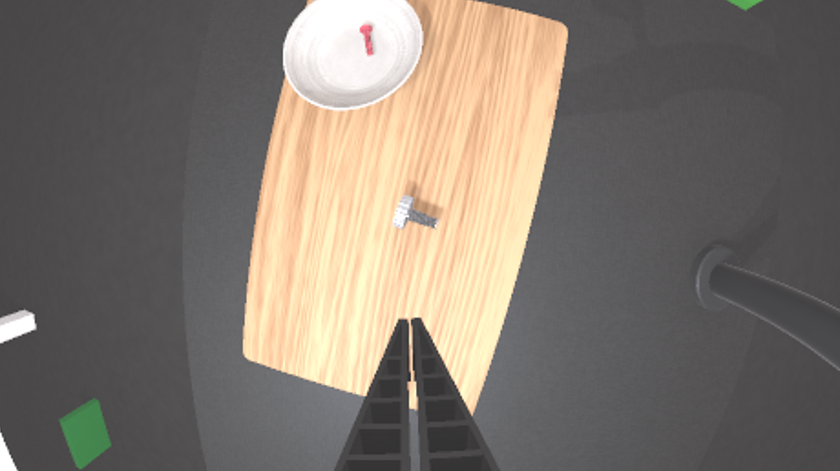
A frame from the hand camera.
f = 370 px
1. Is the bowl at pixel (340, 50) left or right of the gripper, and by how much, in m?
0.079m left
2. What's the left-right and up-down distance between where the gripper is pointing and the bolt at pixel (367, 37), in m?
0.043m left; 0.174m up
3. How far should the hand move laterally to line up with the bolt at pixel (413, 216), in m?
0.010m right
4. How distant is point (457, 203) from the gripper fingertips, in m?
0.313m
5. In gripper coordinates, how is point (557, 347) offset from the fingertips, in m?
0.198m right; 0.197m down; 0.244m forward
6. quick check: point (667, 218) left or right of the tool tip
right
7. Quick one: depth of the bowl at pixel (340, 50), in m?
0.401m
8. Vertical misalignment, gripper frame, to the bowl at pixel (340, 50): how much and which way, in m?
0.162m up
